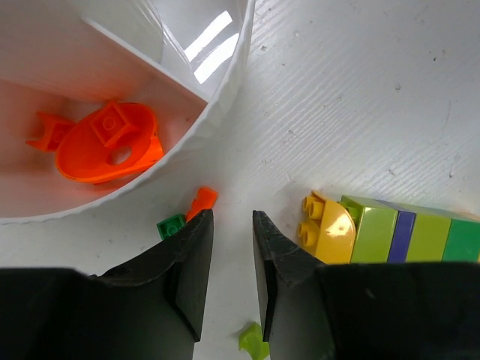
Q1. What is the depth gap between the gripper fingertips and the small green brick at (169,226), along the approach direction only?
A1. 0.010 m

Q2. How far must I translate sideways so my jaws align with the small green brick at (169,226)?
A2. left by 0.038 m

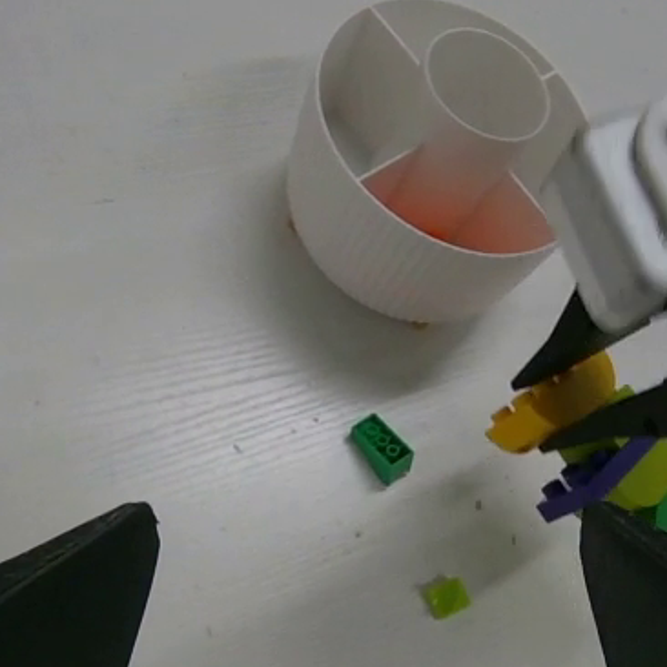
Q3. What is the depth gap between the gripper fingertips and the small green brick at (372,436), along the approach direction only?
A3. 0.151 m

